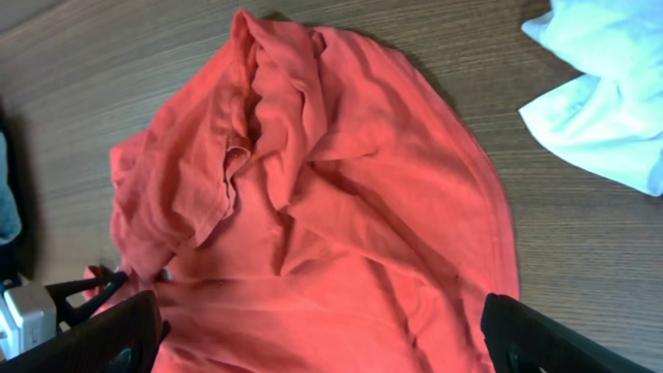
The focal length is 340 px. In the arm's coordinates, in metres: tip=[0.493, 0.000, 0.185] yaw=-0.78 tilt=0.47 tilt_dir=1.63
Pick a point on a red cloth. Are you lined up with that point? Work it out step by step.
Red cloth: at (309, 196)
Going straight down, the gripper lands at: (413, 202)
Offset right in the picture ~ -0.088 m
Offset up in the picture ~ 0.002 m
Picture right, in the arm's axes = (cos(yaw), sin(yaw)) = (cos(-0.78), sin(-0.78)) = (0.711, -0.703)
Picture up, in the arm's axes = (-sin(yaw), cos(yaw)) = (0.703, 0.711)
Move = offset right * picture right + offset up * picture up = -0.088 * (0.711, -0.703) + 0.002 * (0.703, 0.711) = (-0.061, 0.063) m
New position = tip + move = (0.493, 0.000) + (-0.061, 0.063) = (0.432, 0.063) m
Length of the move = sqrt((-0.061)**2 + 0.063**2) = 0.088 m
Lined up (within 0.02 m)? 0.088 >= 0.02, so no
